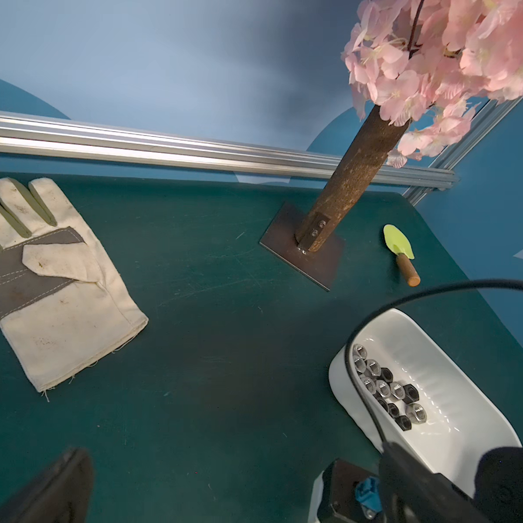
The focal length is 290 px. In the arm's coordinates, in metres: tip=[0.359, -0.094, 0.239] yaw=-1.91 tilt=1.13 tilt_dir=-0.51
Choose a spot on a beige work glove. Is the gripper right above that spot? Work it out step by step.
Beige work glove: pixel (37, 281)
Where the gripper would land: (152, 487)
Error right in the image ≈ -0.153 m
Error up in the image ≈ 0.174 m
Image right, in the arm's axes = (cos(yaw), sin(yaw)) = (cos(-1.91), sin(-1.91)) = (-0.333, -0.943)
Image up, in the arm's axes = (-sin(yaw), cos(yaw)) = (0.943, -0.333)
Move = error right × image right + error up × image up = -0.153 × (-0.333, -0.943) + 0.174 × (0.943, -0.333) = (0.215, 0.086) m
New position = tip + move = (0.359, -0.094) + (0.215, 0.086) = (0.574, -0.008) m
Distance to move = √(0.215² + 0.086²) = 0.232 m
Lined up (within 0.02 m)? 0.232 ≥ 0.02, so no
